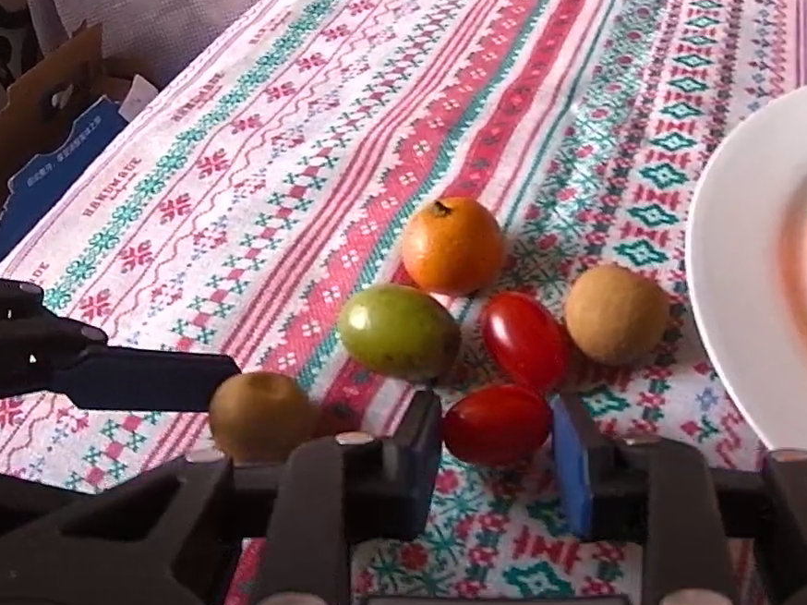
**If x runs from the photo's left edge rightward, is the green fruit seen at (x=402, y=332)'s x minus the oblong red cherry tomato seen at (x=525, y=341)'s x negative?
A. no B. yes**
B.

**Using pixel coordinates with the origin at the top-left corner, does the green fruit seen at (x=402, y=332) have a larger x value than the oblong red cherry tomato seen at (x=525, y=341)?
A. yes B. no**
B.

